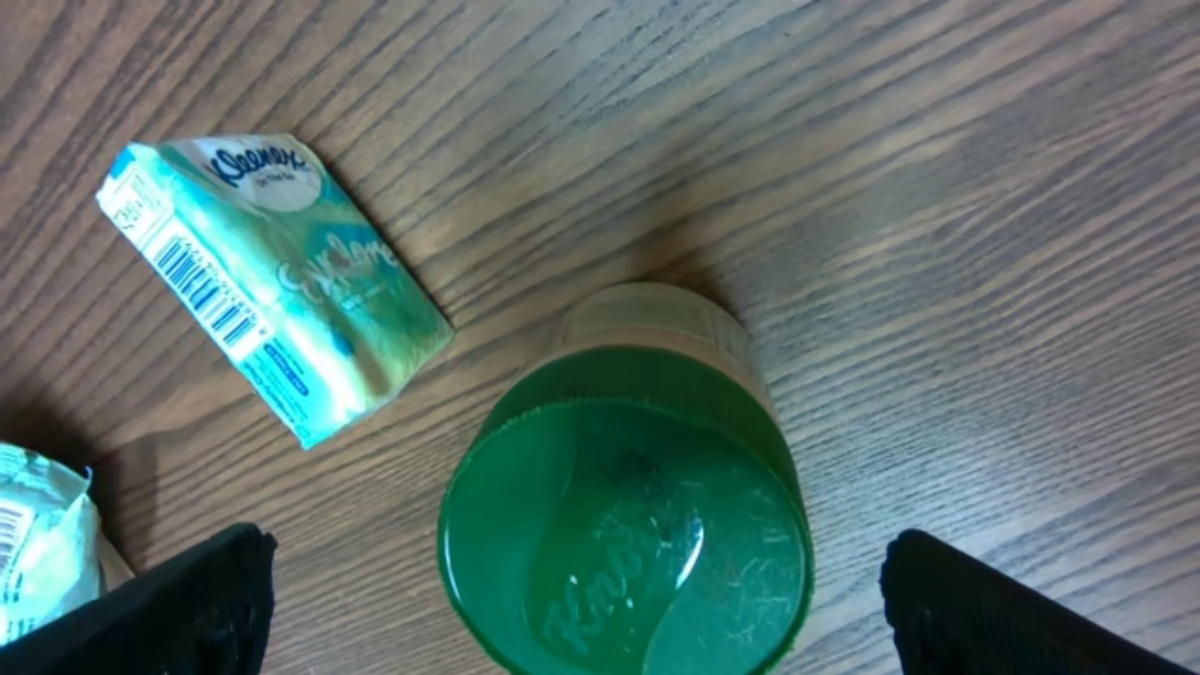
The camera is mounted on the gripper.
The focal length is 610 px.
Which horizontal direction in the camera image points from the tissue pack toward the green-lidded jar: left or right?
A: left
B: right
B
Picture a shutter sliding up over the image from the bottom. Which gets covered first: the green-lidded jar or the tissue pack?
A: the green-lidded jar
B: the tissue pack
A
Suppose the green-lidded jar was accidentally set down in the tissue pack's spot. To return it, should it go right or left in this view?
A: right
B: left
A
